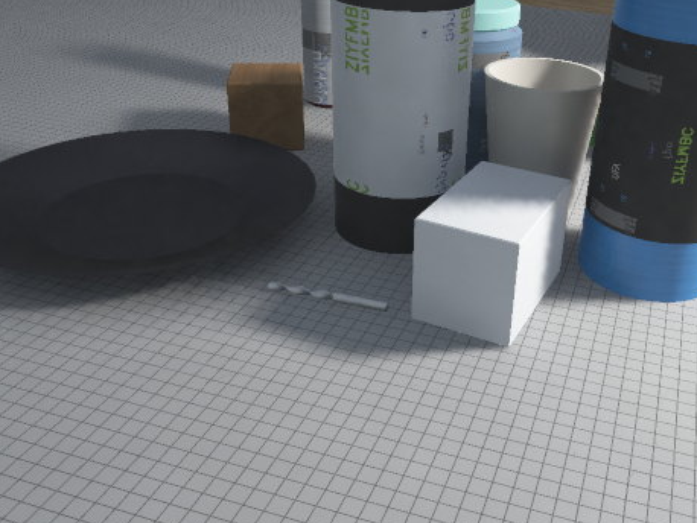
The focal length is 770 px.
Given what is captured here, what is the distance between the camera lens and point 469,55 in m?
0.461

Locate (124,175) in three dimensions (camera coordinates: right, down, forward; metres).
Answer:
(-0.166, -0.065, 0.603)

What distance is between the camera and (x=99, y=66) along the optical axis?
0.873 m

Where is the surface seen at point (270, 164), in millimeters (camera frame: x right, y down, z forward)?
(-58, -73, 592)

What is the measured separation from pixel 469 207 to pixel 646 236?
0.354ft

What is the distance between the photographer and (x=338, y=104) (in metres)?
0.477

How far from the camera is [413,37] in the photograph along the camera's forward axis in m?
0.431

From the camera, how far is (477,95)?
1.749ft

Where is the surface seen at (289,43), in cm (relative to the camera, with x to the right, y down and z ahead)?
(-7.2, -27.4, 97.3)

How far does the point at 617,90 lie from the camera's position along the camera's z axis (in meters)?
0.412

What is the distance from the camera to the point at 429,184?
48.0 centimetres

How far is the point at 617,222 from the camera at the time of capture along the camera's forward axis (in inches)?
17.24

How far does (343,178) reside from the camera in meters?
0.498
